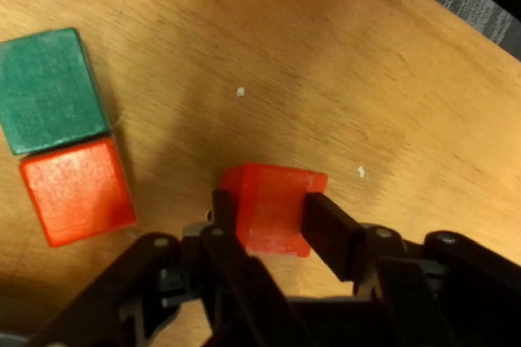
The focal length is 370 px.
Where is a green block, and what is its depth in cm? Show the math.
Location: (34, 66)
Endpoints: (24, 37), (57, 145)
Size in the image = √((57 - 24)² + (145 - 37)²) = 113 px
Actual size ≈ 4.0 cm
Distance = focal length × actual size / size in the image = 370 × 4.0 / 113 = 13.1 cm
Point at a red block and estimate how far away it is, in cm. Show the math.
Location: (268, 189)
Endpoints: (264, 251), (276, 166)
Size in the image = √((276 - 264)² + (251 - 166)²) = 86 px
Actual size ≈ 3.7 cm
Distance = focal length × actual size / size in the image = 370 × 3.7 / 86 = 15.9 cm
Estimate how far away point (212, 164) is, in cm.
18.7
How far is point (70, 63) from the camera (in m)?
0.14
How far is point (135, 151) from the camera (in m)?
0.18
